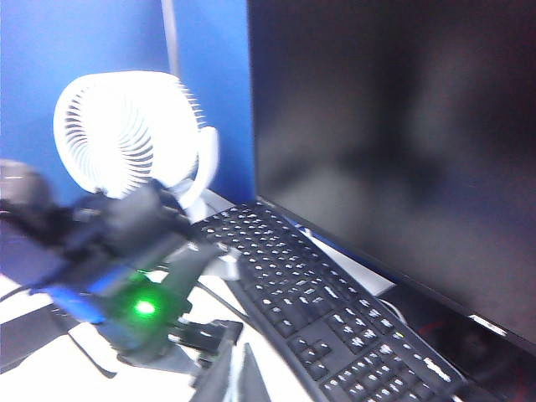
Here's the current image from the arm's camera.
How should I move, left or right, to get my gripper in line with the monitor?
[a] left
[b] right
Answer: [b] right
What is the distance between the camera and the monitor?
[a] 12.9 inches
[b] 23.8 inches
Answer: [a] 12.9 inches
